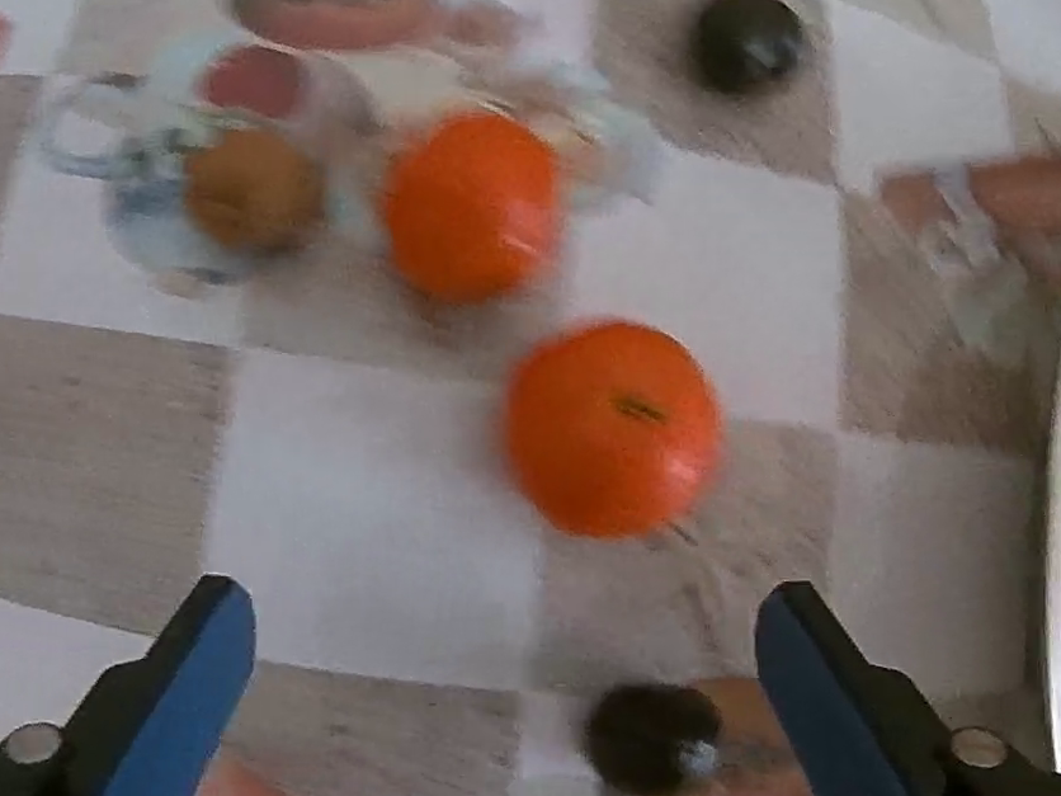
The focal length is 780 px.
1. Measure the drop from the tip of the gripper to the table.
2.1 cm
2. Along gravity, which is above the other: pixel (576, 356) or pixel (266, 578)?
pixel (576, 356)
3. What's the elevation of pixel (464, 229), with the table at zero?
2.7 cm
